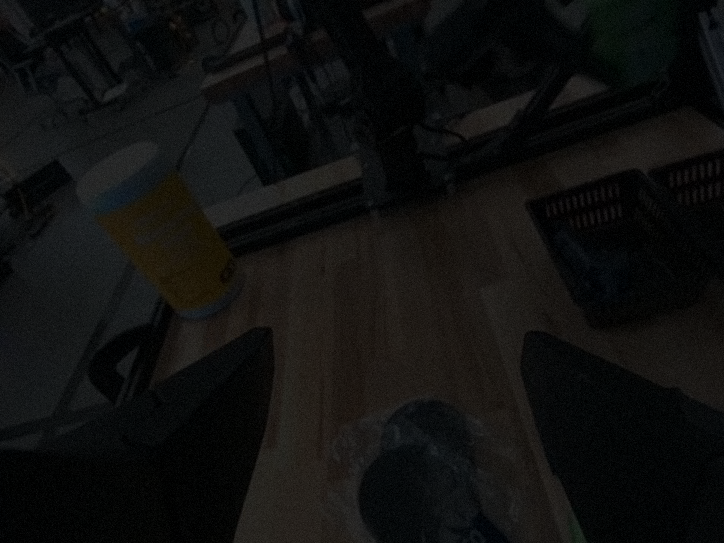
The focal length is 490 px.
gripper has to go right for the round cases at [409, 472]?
Yes
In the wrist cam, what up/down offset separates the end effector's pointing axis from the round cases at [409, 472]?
21.5 cm down
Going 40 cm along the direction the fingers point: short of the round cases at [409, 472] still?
No
